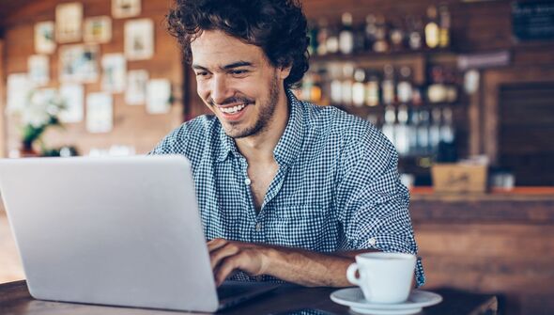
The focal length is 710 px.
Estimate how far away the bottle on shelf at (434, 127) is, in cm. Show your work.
Opposite edges: (436, 107), (433, 152)
Real size ≈ 32.5 cm
Size in the image = √((436 - 433)² + (152 - 107)²) = 45 px
Depth = focal length × real size / size in the image = 710 × 32.5 / 45 = 512.8 cm
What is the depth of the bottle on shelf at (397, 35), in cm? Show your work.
Opposite edges: (396, 21), (398, 50)
Real size ≈ 22.0 cm
Size in the image = √((398 - 396)² + (50 - 21)²) = 29 px
Depth = focal length × real size / size in the image = 710 × 22.0 / 29 = 538.6 cm
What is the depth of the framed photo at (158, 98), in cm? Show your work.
Opposite edges: (158, 78), (158, 114)
Real size ≈ 31.4 cm
Size in the image = 114 - 78 = 36 px
Depth = focal length × real size / size in the image = 710 × 31.4 / 36 = 619.3 cm
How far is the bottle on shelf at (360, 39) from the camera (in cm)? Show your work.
Opposite edges: (359, 22), (359, 53)
Real size ≈ 23.5 cm
Size in the image = 53 - 22 = 31 px
Depth = focal length × real size / size in the image = 710 × 23.5 / 31 = 538.2 cm
